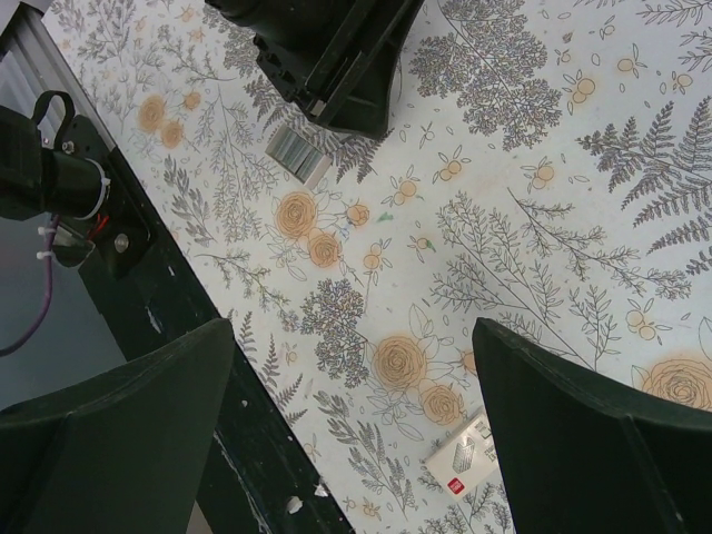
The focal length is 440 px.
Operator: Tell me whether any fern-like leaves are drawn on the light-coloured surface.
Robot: Yes, fern-like leaves are part of its printed pattern.
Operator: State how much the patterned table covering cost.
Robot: I can't tell what it cost from the photo.
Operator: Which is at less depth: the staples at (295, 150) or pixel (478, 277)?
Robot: pixel (478, 277)
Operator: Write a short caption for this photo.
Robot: Robot gripper above a floral-patterned tabletop
